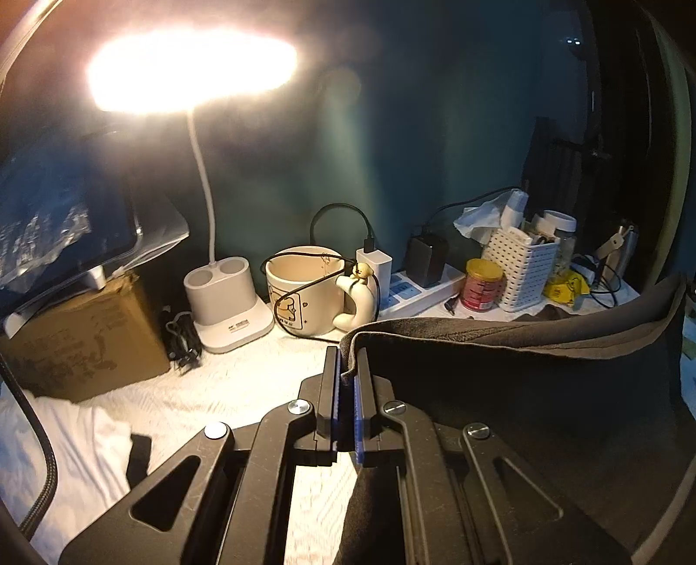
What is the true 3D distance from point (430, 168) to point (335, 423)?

~31.0 cm

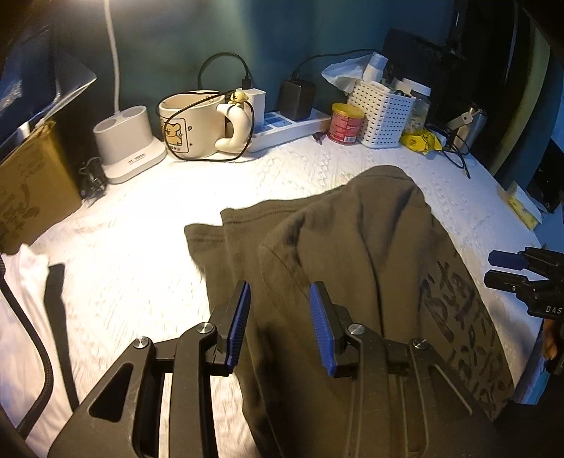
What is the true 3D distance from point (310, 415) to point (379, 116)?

~39.6 cm

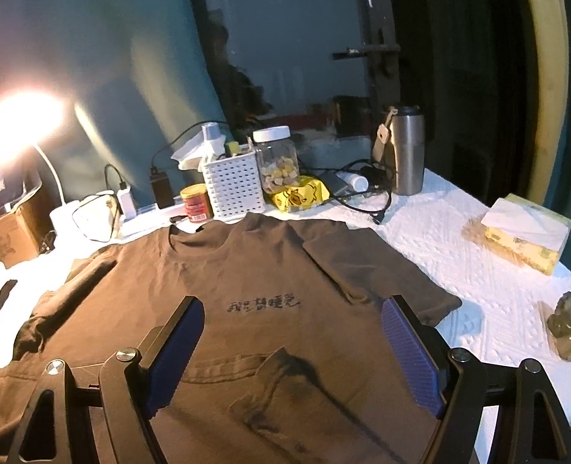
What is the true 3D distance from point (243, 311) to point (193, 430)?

~14.4 cm

